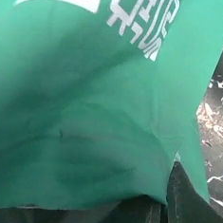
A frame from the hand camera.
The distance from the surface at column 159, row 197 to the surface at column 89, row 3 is 55 millimetres.
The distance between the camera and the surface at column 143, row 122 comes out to 107 millimetres.
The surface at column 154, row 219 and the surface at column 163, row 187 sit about 23 millimetres from each other.
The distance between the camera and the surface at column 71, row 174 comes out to 95 millimetres.
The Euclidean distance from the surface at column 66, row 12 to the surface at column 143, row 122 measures 39 millimetres.
